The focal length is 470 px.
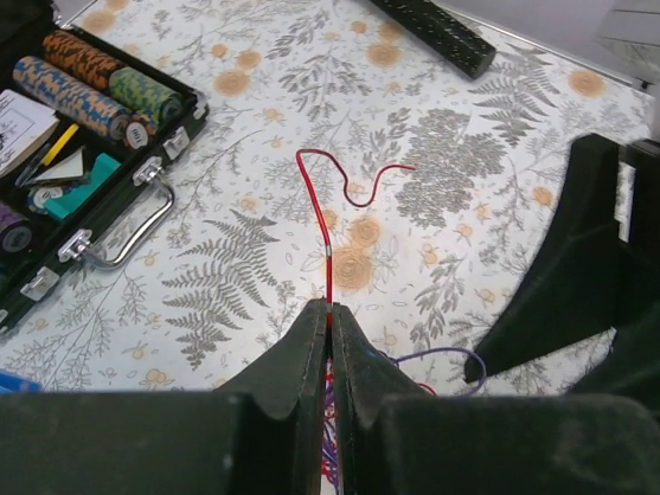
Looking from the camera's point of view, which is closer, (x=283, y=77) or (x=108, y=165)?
(x=108, y=165)

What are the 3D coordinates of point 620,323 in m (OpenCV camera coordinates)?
(0.141, 0.037, 0.221)

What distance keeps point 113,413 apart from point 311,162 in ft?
1.53

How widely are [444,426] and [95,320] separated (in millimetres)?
443

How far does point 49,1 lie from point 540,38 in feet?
1.93

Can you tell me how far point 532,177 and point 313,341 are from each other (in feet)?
1.45

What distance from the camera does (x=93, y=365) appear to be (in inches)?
15.61

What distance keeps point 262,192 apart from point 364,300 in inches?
5.98

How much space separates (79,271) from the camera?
0.43 meters

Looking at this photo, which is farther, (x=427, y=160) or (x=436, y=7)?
(x=436, y=7)

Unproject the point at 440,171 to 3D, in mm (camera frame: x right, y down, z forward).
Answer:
(115, -79, 484)

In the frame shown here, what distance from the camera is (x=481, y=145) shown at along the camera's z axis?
49.9 cm

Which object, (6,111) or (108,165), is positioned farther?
(6,111)

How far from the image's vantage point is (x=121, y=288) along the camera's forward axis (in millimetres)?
428

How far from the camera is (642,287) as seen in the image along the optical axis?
0.647 feet

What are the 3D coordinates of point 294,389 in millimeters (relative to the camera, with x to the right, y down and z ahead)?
(-6, 24, 79)

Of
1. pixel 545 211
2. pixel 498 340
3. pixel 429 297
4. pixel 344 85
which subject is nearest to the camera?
pixel 498 340

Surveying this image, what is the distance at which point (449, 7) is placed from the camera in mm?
624

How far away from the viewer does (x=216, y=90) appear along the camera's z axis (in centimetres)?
53.2

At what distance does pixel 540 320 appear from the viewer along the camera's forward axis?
21.2cm

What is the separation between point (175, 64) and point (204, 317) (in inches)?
12.45

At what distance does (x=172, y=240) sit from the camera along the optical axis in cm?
44.8

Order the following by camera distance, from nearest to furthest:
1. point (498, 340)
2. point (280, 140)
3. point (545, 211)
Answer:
point (498, 340) → point (545, 211) → point (280, 140)
